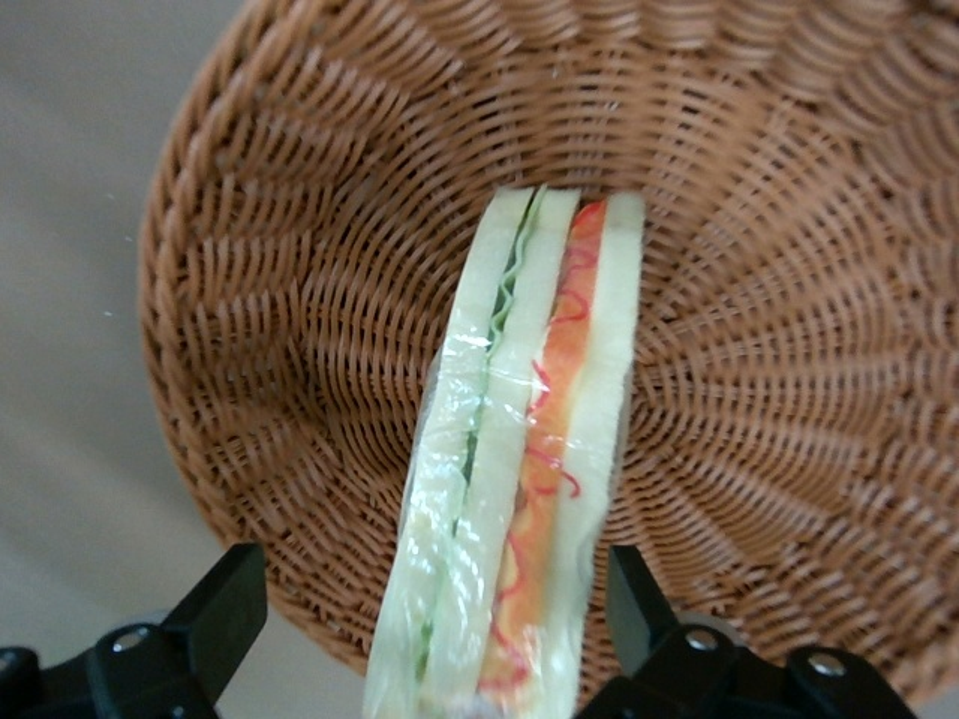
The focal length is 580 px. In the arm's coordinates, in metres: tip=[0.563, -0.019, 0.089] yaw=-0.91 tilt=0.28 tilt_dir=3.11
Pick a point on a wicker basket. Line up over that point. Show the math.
Wicker basket: at (300, 300)
Where the gripper would land: (440, 553)
Error right in the image ≈ -0.072 m
Error up in the image ≈ 0.051 m
Image right, in the arm's axes = (cos(yaw), sin(yaw)) = (cos(-0.91), sin(-0.91)) = (0.614, -0.790)
Image up, in the arm's axes = (-sin(yaw), cos(yaw)) = (0.790, 0.614)
Move = error right × image right + error up × image up = -0.072 × (0.614, -0.790) + 0.051 × (0.790, 0.614) = (-0.004, 0.088) m
New position = tip + move = (0.563, -0.019) + (-0.004, 0.088) = (0.559, 0.069) m
Distance to move = √((-0.004)² + 0.088²) = 0.088 m
Lined up before moving (within 0.02 m)? 0.088 ≥ 0.02, so no
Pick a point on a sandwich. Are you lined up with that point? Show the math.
Sandwich: at (519, 463)
Where the gripper would land: (440, 553)
Error right in the image ≈ 0.023 m
Error up in the image ≈ 0.034 m
Image right, in the arm's axes = (cos(yaw), sin(yaw)) = (cos(-0.91), sin(-0.91)) = (0.614, -0.790)
Image up, in the arm's axes = (-sin(yaw), cos(yaw)) = (0.790, 0.614)
Move = error right × image right + error up × image up = 0.023 × (0.614, -0.790) + 0.034 × (0.790, 0.614) = (0.041, 0.003) m
New position = tip + move = (0.563, -0.019) + (0.041, 0.003) = (0.604, -0.016) m
Distance to move = √(0.041² + 0.003²) = 0.041 m
Lined up (within 0.02 m)? 0.041 ≥ 0.02, so no
